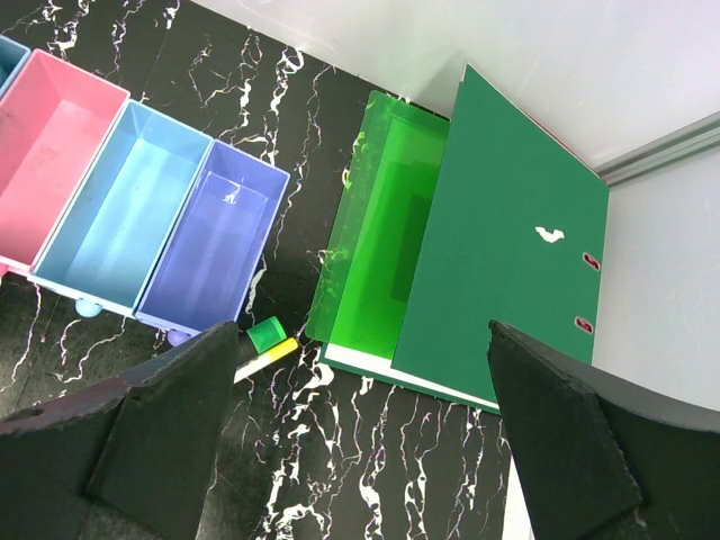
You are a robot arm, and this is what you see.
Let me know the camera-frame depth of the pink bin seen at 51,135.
40.1 centimeters
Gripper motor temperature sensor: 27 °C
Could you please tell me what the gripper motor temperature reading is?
The gripper motor temperature reading is 27 °C.
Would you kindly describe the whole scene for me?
The camera looks down on a black surface with white marble-like veins, next to pale walls. A row of colourful open bins sits on the left, and a green binder or folder lies over a translucent green tray on the right. A small green item and a yellow and white stick-like object lie between them, and two dark gripper jaws reach in from the bottom.
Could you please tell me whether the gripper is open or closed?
The gripper is open, with a wide gap between its two dark jaws.
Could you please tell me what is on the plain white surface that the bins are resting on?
The surface under the bins is actually black with white marble-like veins, not plain white.
